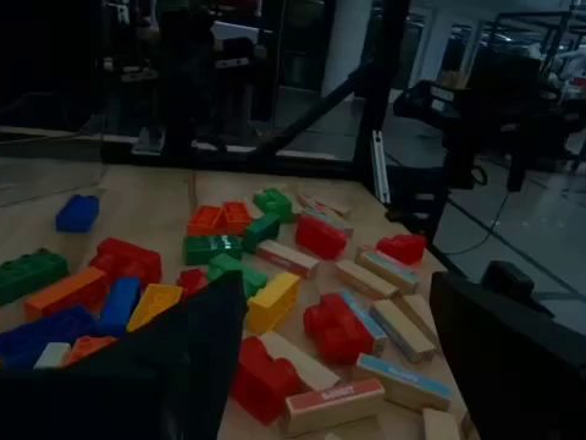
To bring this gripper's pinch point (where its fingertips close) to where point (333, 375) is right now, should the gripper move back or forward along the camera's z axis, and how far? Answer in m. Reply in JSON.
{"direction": "forward", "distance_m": 0.208}

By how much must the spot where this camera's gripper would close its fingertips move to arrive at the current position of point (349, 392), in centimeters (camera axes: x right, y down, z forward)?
(2.9, 11.1, 18.7)

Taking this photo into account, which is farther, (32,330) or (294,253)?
(294,253)

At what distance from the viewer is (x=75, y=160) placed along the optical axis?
601 millimetres

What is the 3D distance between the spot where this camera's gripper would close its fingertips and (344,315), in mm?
278

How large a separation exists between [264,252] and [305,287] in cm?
7.1

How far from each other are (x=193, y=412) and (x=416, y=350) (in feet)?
1.106

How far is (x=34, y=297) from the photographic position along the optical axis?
34.3 centimetres

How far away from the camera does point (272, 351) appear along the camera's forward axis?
0.335 meters

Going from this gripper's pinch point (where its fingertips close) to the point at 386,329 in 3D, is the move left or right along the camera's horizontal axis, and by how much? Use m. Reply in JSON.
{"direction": "right", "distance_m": 0.081}

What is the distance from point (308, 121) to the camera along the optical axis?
2.590 feet

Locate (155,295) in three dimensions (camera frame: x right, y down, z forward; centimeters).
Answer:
(-12.5, 6.9, 36.5)

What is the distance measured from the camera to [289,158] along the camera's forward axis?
2.695ft

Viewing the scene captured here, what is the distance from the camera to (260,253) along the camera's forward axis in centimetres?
49.3

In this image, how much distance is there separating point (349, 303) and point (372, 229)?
0.252 metres

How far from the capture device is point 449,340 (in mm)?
96

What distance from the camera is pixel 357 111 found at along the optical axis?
0.821 metres

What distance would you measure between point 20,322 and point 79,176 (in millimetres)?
319

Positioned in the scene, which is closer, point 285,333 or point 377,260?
point 285,333

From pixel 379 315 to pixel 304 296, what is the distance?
0.085 metres

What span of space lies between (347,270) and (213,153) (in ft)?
1.363

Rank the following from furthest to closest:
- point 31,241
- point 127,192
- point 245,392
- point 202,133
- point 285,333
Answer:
point 202,133 → point 127,192 → point 31,241 → point 285,333 → point 245,392

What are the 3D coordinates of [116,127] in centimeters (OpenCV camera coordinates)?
(-33.6, -17.5, 76.5)

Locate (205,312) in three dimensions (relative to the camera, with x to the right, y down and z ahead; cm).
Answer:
(-1.7, 1.8, 7.9)

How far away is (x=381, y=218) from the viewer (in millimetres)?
674

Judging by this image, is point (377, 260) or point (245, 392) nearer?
point (245, 392)

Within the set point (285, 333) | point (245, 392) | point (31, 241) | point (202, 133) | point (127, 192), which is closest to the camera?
point (245, 392)
